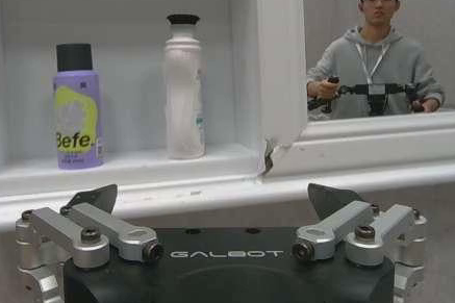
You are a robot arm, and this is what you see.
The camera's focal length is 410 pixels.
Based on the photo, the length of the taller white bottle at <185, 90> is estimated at 5.5 inches.
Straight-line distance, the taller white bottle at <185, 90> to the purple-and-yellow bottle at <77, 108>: 4.1 inches.
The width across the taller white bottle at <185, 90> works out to 1.4 inches.
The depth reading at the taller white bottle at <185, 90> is 15.7 inches.
